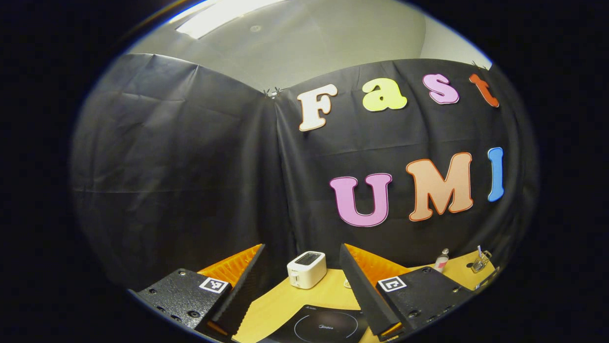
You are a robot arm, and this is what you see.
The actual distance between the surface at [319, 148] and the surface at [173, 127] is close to sixty-nine centimetres.
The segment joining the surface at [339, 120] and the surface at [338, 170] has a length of twenty-eight centimetres.
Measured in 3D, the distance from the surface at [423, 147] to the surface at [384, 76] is forty-five centimetres.
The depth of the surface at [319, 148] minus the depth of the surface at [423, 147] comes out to twenty-five centimetres.
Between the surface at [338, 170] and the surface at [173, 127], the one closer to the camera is the surface at [173, 127].
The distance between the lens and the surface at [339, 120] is seventy-two centimetres.
